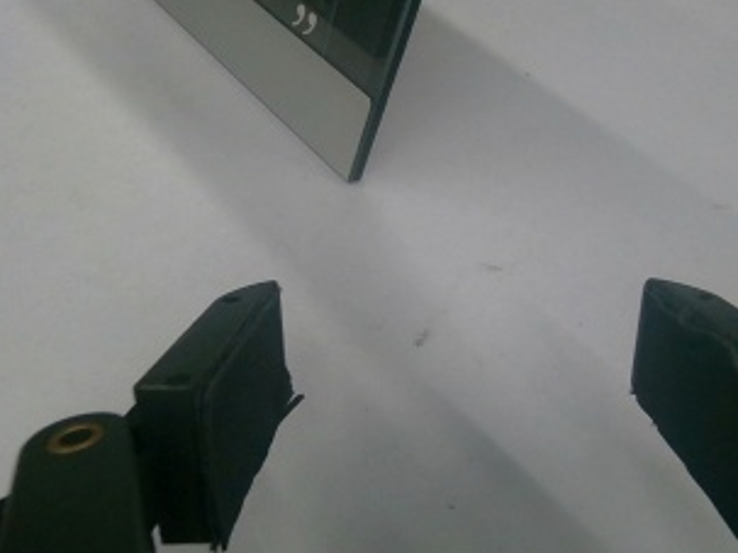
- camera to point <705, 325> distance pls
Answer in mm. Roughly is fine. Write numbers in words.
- Seventy-five millimetres
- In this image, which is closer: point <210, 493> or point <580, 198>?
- Point <210, 493>
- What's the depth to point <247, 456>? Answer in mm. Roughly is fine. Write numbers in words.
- Seventy-seven millimetres
